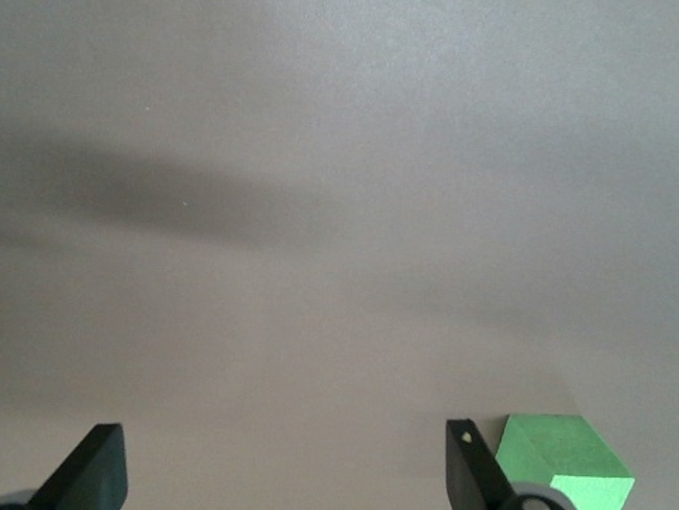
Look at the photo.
Comparing the spot at (55,126) with the spot at (478,352), the object at greater depth is the spot at (478,352).
Going straight from the spot at (478,352) to the spot at (478,192) covers 11.5 cm.
The spot at (478,192) lies at roughly 32.5 cm from the camera.
In camera coordinates, the spot at (527,230) has a depth of 34.1 cm.
